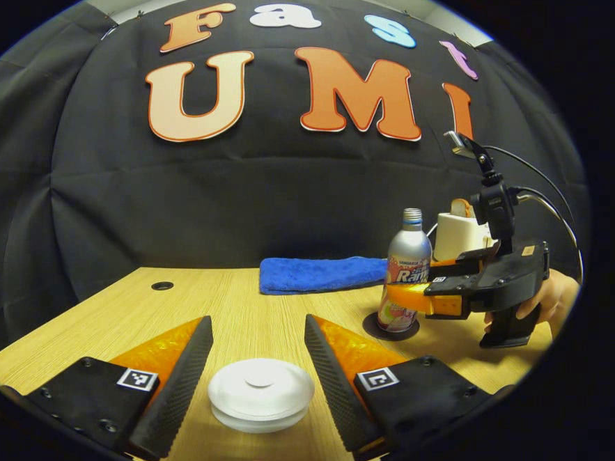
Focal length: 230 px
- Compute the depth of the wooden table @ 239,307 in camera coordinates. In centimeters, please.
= 38.9
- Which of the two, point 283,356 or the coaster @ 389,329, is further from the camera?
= coaster @ 389,329
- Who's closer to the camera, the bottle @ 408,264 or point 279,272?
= bottle @ 408,264
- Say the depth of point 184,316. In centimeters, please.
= 32.6
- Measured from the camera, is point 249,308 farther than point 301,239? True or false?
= False
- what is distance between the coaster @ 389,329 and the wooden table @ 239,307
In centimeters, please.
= 27.5
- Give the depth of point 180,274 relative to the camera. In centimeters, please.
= 53.4
